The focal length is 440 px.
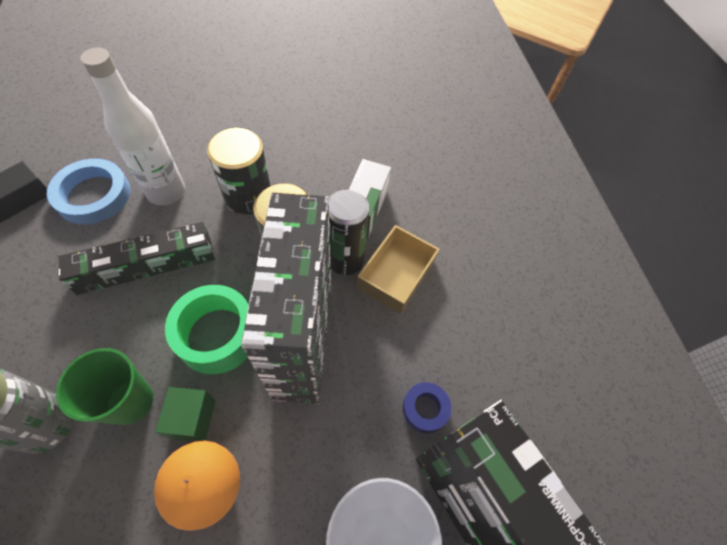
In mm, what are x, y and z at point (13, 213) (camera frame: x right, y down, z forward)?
(-519, -87, 651)

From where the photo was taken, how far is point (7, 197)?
2.067ft

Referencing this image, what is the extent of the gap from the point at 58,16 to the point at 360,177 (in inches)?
29.71

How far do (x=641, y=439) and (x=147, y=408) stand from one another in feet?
1.978

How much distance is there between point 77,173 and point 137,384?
393 mm

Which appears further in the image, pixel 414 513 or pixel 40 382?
pixel 40 382

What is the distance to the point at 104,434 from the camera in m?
0.516

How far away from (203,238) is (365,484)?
374 mm

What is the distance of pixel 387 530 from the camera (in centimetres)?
48.0

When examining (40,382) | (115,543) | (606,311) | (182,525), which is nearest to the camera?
(182,525)

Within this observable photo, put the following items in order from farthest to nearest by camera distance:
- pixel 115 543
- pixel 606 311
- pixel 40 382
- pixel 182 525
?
1. pixel 606 311
2. pixel 40 382
3. pixel 115 543
4. pixel 182 525

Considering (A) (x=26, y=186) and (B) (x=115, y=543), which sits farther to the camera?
(A) (x=26, y=186)

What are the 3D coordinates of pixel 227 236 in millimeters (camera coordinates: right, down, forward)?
(-203, -54, 657)

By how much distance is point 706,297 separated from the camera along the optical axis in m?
1.519

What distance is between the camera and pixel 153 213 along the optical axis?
2.198ft

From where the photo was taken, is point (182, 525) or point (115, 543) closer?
point (182, 525)

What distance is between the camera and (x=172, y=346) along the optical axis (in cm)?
52.2

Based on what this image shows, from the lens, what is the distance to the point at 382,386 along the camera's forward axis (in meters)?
0.560

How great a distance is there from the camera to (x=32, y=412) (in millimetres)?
445

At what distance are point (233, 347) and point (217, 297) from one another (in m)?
0.077

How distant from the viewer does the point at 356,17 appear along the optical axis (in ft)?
3.084

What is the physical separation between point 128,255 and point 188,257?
74mm

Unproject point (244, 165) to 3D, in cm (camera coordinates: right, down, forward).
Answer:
(-15.8, -14.2, 58.6)
